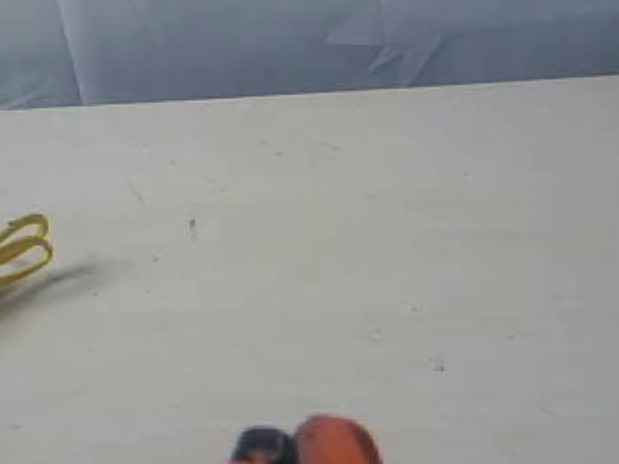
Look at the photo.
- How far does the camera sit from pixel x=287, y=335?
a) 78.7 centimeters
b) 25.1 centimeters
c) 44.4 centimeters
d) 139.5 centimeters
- c
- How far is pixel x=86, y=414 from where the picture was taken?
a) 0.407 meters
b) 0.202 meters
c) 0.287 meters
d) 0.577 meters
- a
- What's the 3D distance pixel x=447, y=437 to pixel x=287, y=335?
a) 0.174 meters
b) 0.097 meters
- b
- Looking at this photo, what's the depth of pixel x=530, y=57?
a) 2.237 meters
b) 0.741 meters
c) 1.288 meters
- b
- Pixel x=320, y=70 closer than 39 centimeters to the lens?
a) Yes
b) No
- b
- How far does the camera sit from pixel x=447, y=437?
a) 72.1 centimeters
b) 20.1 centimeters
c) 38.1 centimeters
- c
